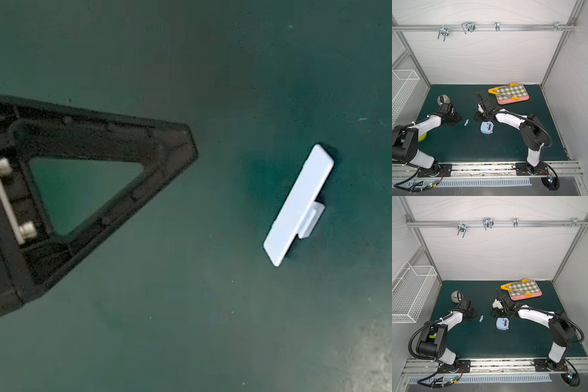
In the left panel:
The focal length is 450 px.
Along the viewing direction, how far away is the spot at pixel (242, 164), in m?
0.245 m
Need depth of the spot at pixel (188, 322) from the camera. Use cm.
27.9 cm
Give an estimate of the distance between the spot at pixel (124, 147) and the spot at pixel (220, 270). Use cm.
10.0 cm
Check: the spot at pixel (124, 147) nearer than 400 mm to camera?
yes
